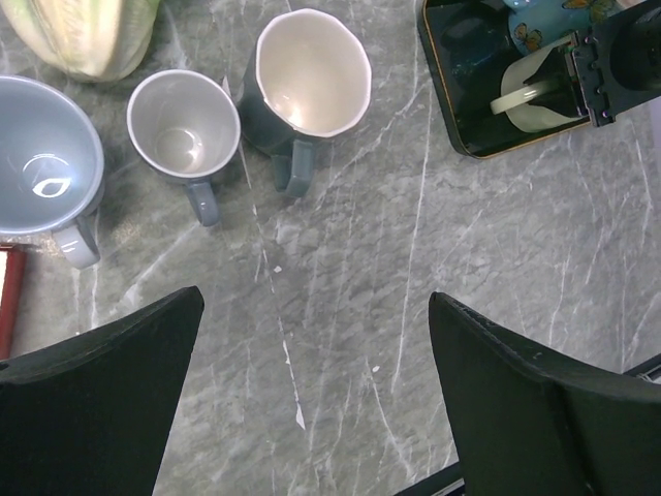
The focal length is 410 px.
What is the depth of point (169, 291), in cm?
33.3
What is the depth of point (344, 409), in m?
0.392
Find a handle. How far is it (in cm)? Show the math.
Location: (76, 242)
Opposite edges: (68, 225), (91, 264)
Apparent size = sqrt((91 - 68)^2 + (264 - 225)^2) = 45 px
Physical size ≈ 2.6 cm
Depth = focal length * physical size / apparent size = 410 * 2.6 / 45 = 23.7 cm
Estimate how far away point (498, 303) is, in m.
0.467
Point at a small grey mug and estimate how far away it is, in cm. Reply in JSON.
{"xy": [182, 118], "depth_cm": 31.1}
